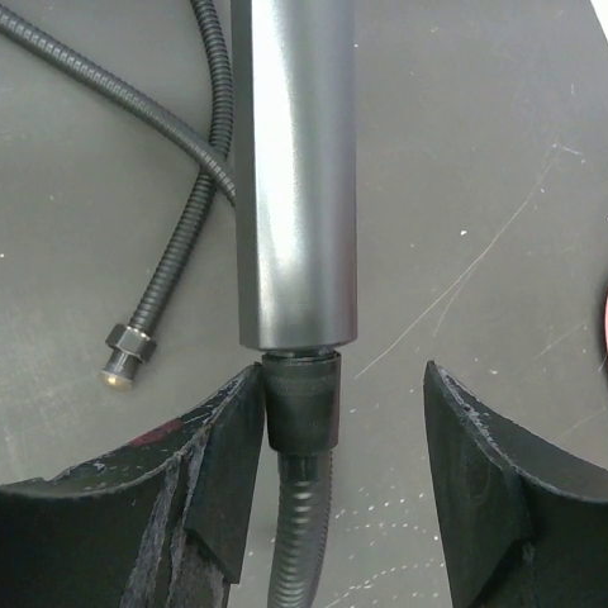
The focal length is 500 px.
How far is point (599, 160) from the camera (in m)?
0.494
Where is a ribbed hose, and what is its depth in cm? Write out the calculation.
Pixel: (303, 519)
Edge pixels: (278, 528), (327, 532)
Apparent size = sqrt((327 - 278)^2 + (532 - 528)^2) = 49 px
Physical size: about 1.5 cm
Depth = focal length * physical size / apparent size = 500 * 1.5 / 49 = 15.3 cm
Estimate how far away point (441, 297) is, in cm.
37.8
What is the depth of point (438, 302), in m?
0.376
